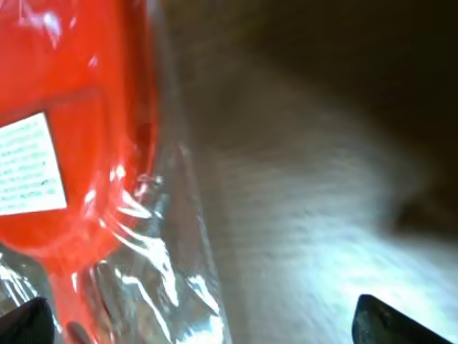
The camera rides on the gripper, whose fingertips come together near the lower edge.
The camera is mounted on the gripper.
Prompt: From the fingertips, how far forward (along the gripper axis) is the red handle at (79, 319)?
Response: Along the gripper's pointing direction, the red handle at (79, 319) lies ahead of the fingertips by 9.0 cm.

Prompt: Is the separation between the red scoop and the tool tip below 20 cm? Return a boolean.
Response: true

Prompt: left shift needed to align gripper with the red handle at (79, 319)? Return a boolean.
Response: true

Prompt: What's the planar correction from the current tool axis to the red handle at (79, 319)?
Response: Aligning the claw with the red handle at (79, 319) in the gripper frame takes 7.0 cm left and 8.2 cm down.

